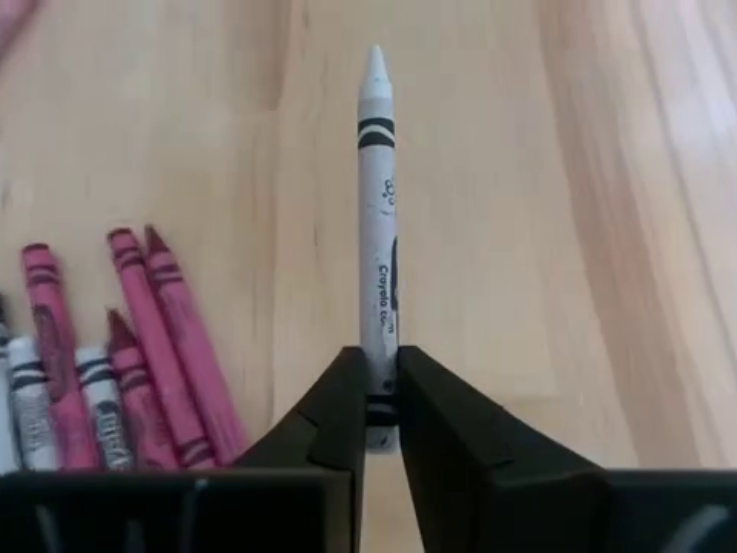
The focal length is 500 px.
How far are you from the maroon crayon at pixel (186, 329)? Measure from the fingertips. 6.6 centimetres
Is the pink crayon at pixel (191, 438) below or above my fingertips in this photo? below
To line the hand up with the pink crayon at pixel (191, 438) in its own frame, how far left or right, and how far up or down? left 5.1 centimetres; down 3.2 centimetres
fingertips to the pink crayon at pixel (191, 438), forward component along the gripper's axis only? 1.6 centimetres
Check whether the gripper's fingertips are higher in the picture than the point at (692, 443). yes
